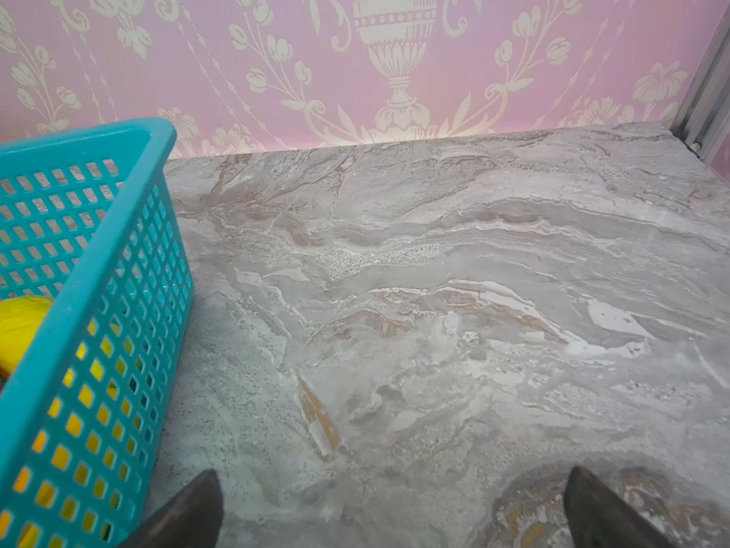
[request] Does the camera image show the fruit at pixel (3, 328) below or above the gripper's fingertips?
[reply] In the camera image, the fruit at pixel (3, 328) is above the gripper's fingertips.
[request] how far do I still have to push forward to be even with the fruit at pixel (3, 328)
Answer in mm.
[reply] 98 millimeters from the fingertips.
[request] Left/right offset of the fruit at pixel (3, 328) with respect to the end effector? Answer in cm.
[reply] 20.5 centimeters left.
